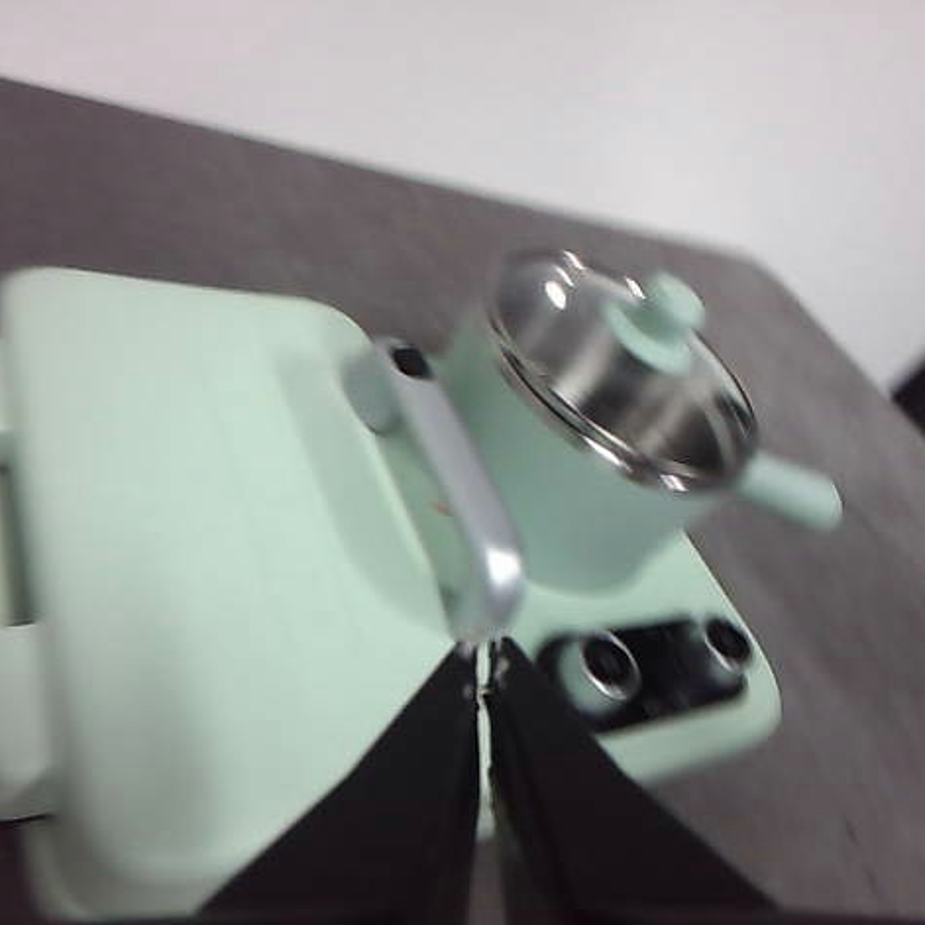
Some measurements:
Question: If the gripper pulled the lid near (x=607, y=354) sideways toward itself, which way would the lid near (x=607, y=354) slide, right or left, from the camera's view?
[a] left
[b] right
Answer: a

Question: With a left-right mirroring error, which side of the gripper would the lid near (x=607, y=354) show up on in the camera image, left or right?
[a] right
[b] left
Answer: b

